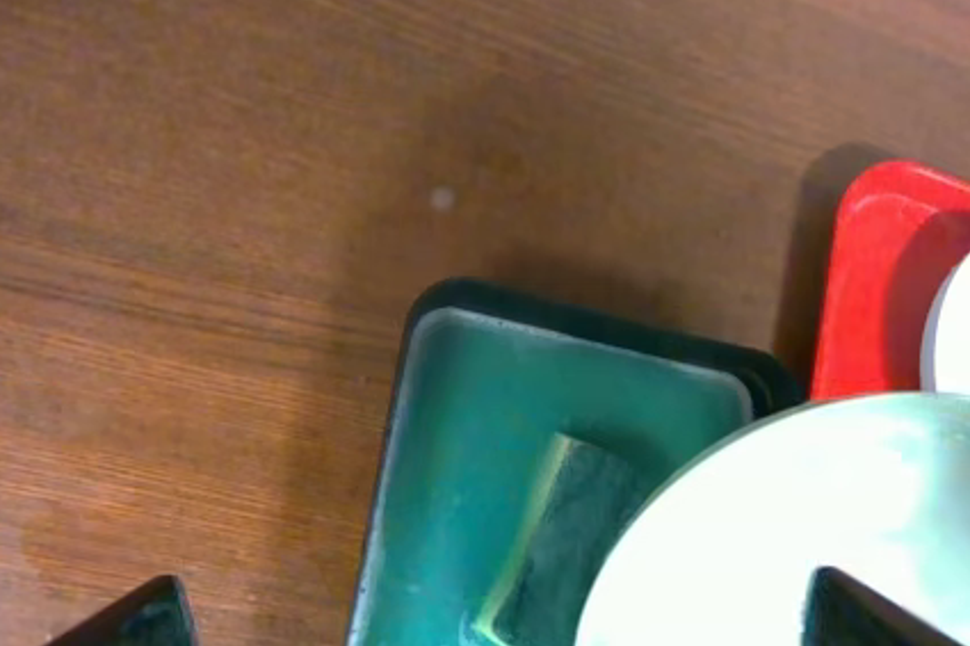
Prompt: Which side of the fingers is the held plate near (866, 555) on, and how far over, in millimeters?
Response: Estimate: 119 millimeters right.

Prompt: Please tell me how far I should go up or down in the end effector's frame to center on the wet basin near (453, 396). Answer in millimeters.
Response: Move 92 millimeters down.

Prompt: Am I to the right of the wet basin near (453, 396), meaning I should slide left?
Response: yes

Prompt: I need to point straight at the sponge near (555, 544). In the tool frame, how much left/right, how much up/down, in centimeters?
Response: Move the gripper 2.4 centimeters right and 15.0 centimeters down.

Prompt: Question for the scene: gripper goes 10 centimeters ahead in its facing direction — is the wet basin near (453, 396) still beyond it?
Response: yes

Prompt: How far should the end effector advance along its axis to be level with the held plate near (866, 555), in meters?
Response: Approximately 0.115 meters.

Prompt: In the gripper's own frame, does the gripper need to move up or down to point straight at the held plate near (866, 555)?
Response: The gripper should go down.

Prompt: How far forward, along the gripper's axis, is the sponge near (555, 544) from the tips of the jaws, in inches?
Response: About 7.4 inches along the axis.

